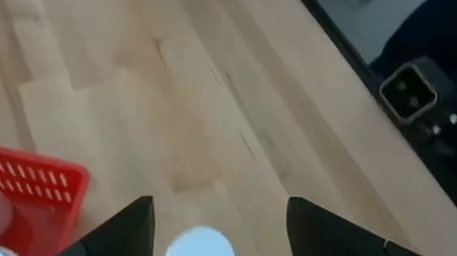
Q1. How far should the hand move laterally to line up with the red basket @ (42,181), in cm? No need to be exact. Tell me briefly.
A1. Looks like 11 cm left.

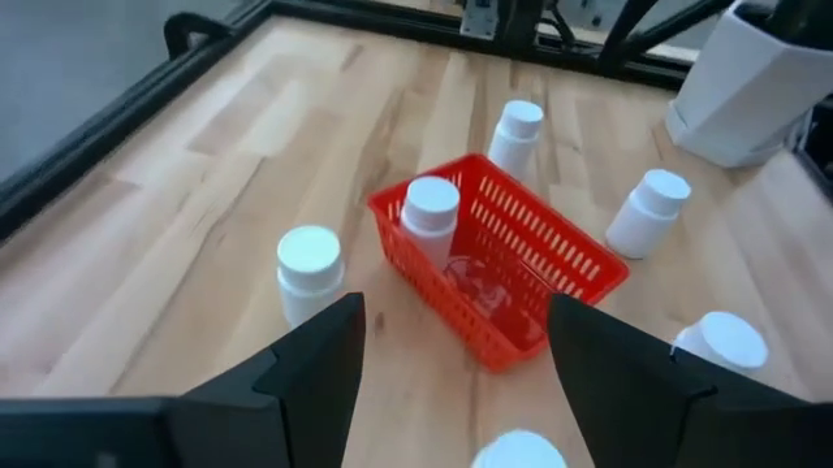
Q2. How far should the hand move laterally to line up with the red basket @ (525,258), in cm? No need to be exact. Tell me briefly.
A2. Looks like 7 cm right.

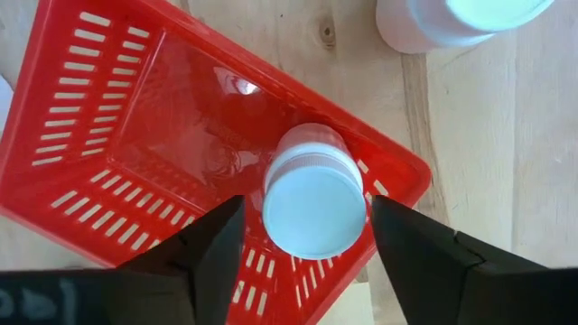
Q3. How far should the hand move laterally to line up with the red basket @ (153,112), in cm? No need to be exact. Tell me briefly.
A3. Looks like 9 cm left.

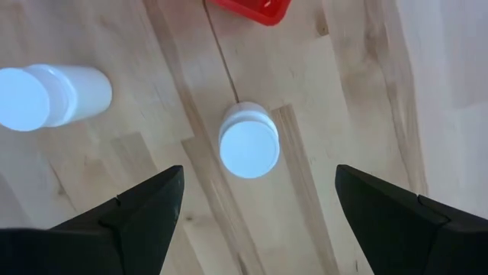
Q4. How far should the hand move laterally to line up with the white bottle @ (53,95), in cm? No need to be exact. Tell me briefly.
A4. Looks like 12 cm left.

